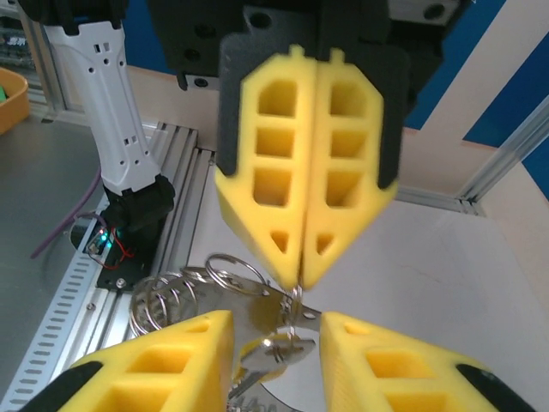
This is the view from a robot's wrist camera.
How far is the spot at pixel (368, 115) from me, looking through this camera?
A) 4 inches B) 1 inch C) 2 inches D) 8 inches
A)

Give me the range from the camera to the spot at pixel (480, 175).
A) 16 inches B) 8 inches C) 33 inches
C)

Quick one: depth of the spot at pixel (455, 350)?
A) 22 inches B) 34 inches C) 52 inches D) 79 inches
A)

Am I right that the spot at pixel (271, 15) is closer to the camera than the spot at pixel (81, 257), or not?
A) Yes B) No
A)

The spot at pixel (261, 69) is how far from the camera?
A) 5 inches B) 3 inches
B)

How far from the camera would you say the spot at pixel (188, 230) is?
A) 44 inches B) 24 inches
B)

